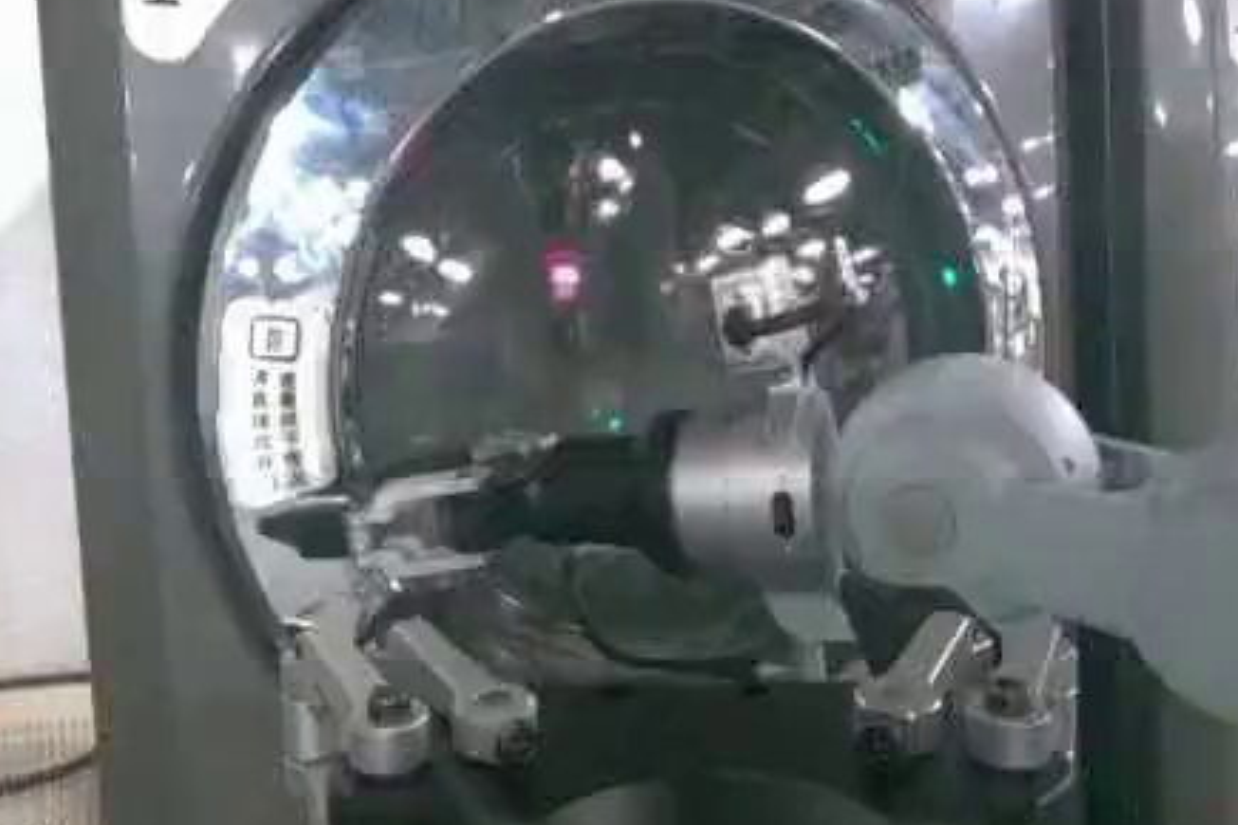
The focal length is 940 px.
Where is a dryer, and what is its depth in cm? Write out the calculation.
Position in the image: (567, 98)
Opposite edges: (74, 364), (1062, 335)
Size in pixels = √((1062 - 74)² + (364 - 335)²) = 988 px
True size ≈ 63.8 cm
Depth = focal length · true size / size in pixels = 940 · 63.8 / 988 = 60.7 cm
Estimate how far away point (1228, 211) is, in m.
0.687
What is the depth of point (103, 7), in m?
0.483
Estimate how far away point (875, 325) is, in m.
0.645
